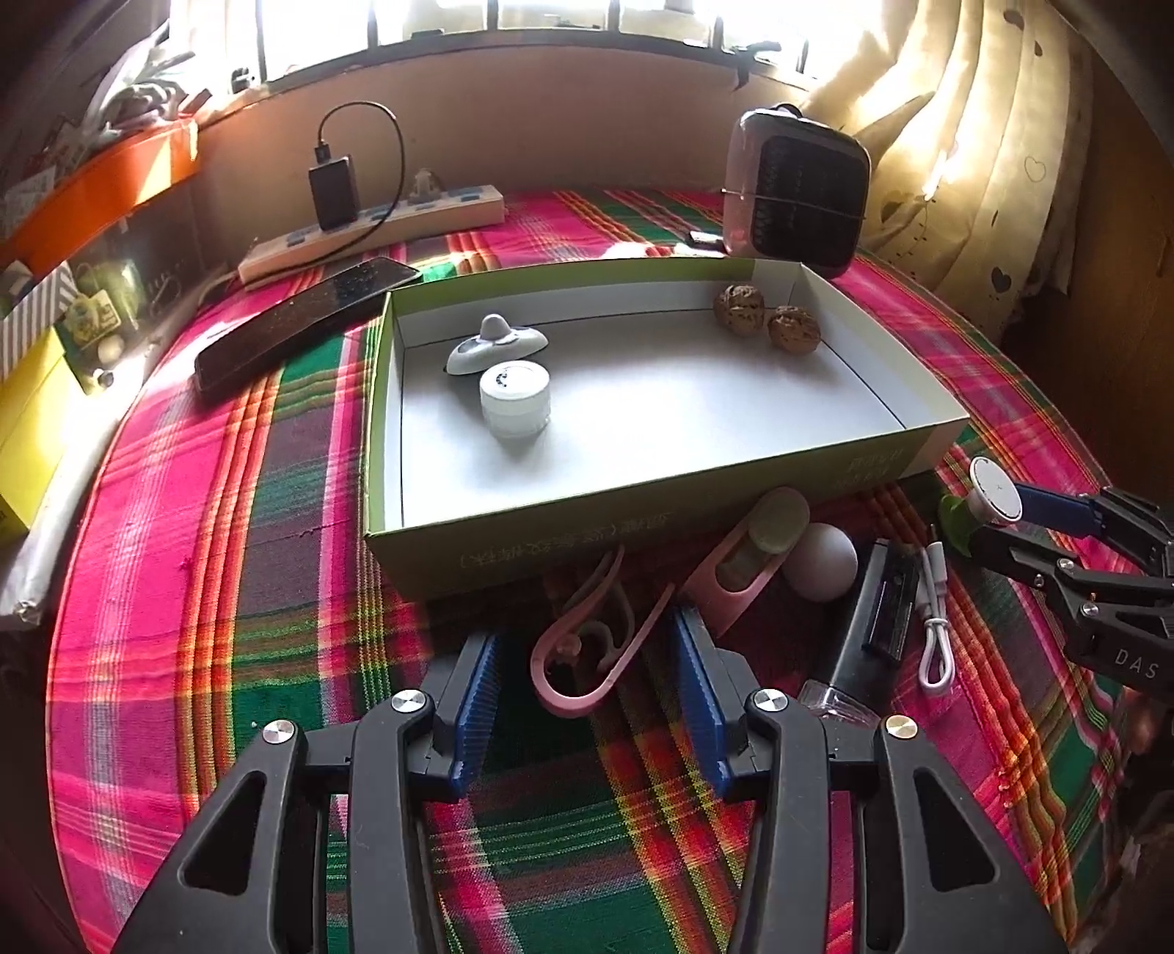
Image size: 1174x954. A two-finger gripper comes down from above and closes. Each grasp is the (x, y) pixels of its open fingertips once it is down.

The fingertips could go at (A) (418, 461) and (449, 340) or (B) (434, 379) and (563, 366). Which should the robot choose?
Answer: B

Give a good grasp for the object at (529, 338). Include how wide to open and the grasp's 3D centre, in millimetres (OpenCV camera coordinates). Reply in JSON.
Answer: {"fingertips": [[440, 423], [585, 373]], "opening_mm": 65, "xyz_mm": [-29, -41, 179]}

